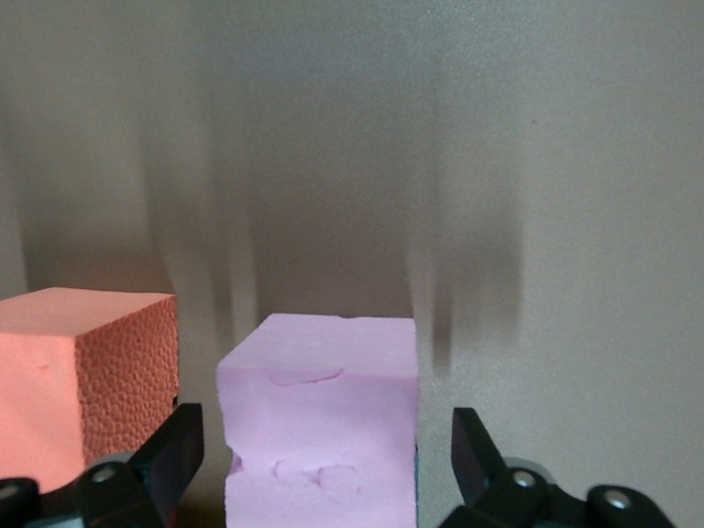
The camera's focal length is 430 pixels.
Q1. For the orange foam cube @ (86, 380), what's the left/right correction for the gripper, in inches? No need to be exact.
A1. Left: 3 inches

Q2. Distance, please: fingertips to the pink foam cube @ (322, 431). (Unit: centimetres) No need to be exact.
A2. 4 centimetres

